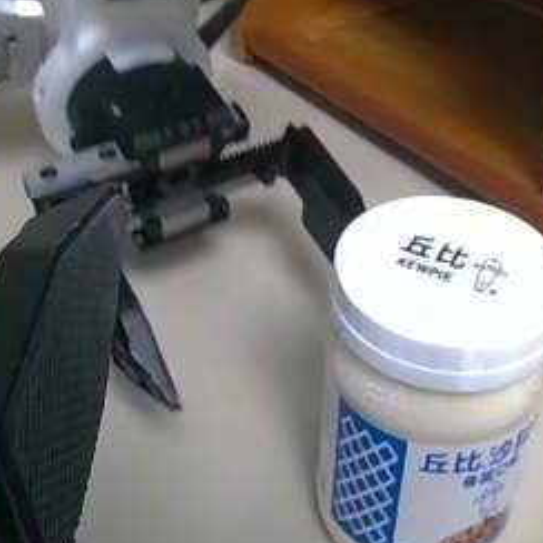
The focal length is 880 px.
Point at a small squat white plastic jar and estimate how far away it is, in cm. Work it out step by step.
Pixel: (448, 294)
Edges: (328, 381), (539, 398)
Size in the image = √((539 - 328)² + (398 - 381)²) = 212 px
Physical size ≈ 5.0 cm
Distance = focal length × physical size / size in the image = 880 × 5.0 / 212 = 20.8 cm
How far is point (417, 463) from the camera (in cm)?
20.8
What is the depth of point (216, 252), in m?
0.344
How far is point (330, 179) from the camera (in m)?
0.309
